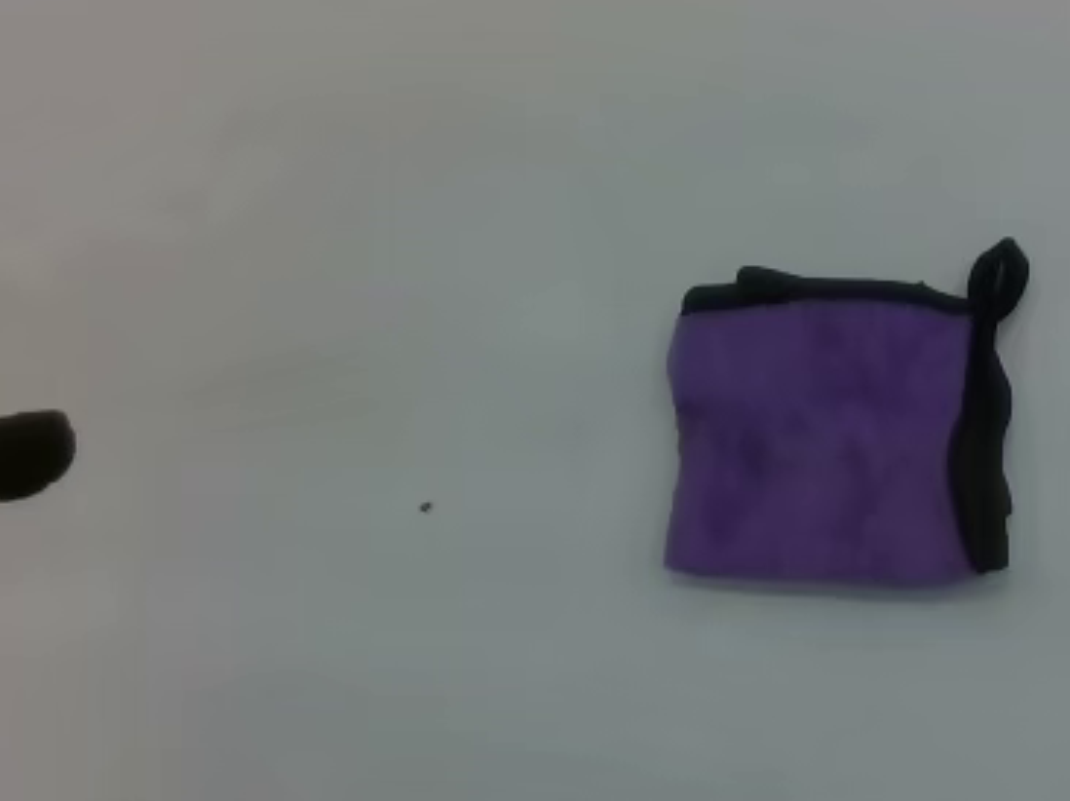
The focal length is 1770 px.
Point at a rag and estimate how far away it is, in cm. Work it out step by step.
Position in the image: (822, 437)
Edges: (675, 409), (1009, 414)
Size in the image = √((1009 − 675)² + (414 − 409)²) = 334 px
Real size ≈ 11.1 cm
Distance from the camera = focal length × real size ÷ size in the image = 1770 × 11.1 ÷ 334 = 58.8 cm
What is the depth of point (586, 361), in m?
0.623
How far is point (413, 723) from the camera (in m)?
0.552
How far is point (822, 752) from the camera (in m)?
0.534
